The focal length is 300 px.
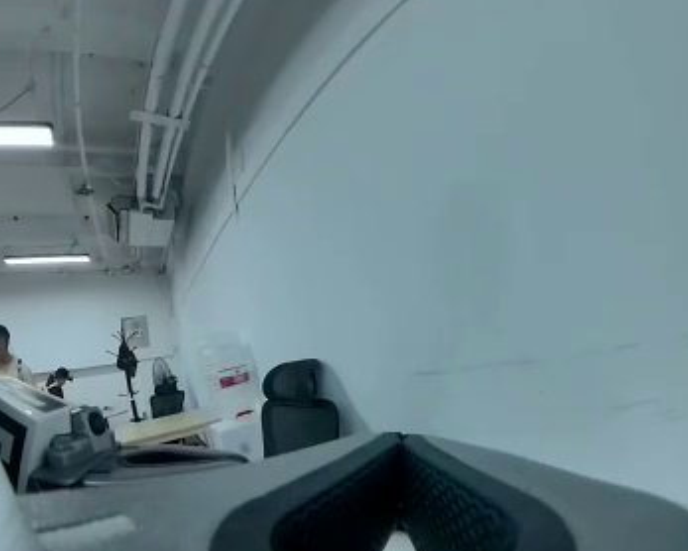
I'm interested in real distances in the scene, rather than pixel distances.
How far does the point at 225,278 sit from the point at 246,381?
0.782 meters

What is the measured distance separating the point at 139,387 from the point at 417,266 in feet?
18.873

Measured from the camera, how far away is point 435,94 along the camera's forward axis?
2.194ft

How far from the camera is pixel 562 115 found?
43.0 centimetres

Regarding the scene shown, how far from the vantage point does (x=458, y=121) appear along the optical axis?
0.618 m

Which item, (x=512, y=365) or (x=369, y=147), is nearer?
(x=512, y=365)

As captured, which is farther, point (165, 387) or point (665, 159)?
point (165, 387)

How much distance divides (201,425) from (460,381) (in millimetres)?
2599

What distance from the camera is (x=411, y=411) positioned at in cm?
75.8

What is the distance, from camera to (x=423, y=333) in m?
0.722

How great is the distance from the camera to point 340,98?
0.995 meters

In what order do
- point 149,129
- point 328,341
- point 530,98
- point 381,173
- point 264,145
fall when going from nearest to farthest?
point 530,98 → point 381,173 → point 328,341 → point 264,145 → point 149,129

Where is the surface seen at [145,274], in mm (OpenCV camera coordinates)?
(-3563, -43, 5085)

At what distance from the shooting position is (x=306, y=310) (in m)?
1.197

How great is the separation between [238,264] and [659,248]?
76.17 inches

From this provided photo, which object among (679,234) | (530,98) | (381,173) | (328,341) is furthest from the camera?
(328,341)

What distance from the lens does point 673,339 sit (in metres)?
0.289

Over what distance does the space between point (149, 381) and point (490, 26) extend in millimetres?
6148

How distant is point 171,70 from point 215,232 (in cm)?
130.4

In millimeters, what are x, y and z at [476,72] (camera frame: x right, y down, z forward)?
(284, -475, 570)

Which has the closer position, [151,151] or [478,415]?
[478,415]

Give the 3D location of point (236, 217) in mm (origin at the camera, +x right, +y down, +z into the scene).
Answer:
(-680, -367, 1889)

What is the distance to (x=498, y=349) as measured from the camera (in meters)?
0.553
